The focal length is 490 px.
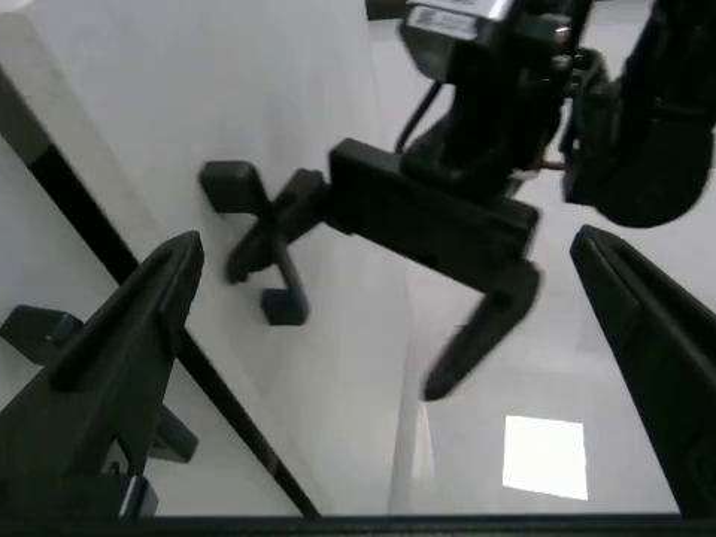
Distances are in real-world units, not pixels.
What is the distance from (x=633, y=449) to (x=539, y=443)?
138 mm

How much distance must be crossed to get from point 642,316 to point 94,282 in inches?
8.07

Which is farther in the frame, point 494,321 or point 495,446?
point 495,446

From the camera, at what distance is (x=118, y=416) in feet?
0.266

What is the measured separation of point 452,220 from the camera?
23.1 cm

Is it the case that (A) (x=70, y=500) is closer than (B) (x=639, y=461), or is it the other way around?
(A) (x=70, y=500)

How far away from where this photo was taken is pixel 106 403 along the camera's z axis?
0.078m

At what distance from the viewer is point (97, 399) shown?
0.077 metres

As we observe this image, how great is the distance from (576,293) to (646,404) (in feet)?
2.990

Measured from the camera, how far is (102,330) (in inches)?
3.60

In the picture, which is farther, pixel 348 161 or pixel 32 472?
pixel 348 161

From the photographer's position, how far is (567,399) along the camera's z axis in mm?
802

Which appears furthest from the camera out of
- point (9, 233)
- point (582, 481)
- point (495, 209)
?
point (582, 481)

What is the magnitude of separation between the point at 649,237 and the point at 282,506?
859 millimetres

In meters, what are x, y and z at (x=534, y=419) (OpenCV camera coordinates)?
(0.286, 0.246, 0.789)

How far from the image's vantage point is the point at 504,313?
227mm

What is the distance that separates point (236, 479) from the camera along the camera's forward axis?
318 mm

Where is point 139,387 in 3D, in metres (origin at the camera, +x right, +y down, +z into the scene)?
(-0.041, 0.022, 0.090)

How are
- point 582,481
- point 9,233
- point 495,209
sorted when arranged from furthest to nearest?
1. point 582,481
2. point 495,209
3. point 9,233

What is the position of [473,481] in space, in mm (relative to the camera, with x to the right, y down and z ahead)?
(177, 328, 746)

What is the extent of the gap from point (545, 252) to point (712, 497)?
97.7 cm

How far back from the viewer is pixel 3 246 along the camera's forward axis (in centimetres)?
17.1

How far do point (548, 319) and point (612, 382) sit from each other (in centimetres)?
15.0
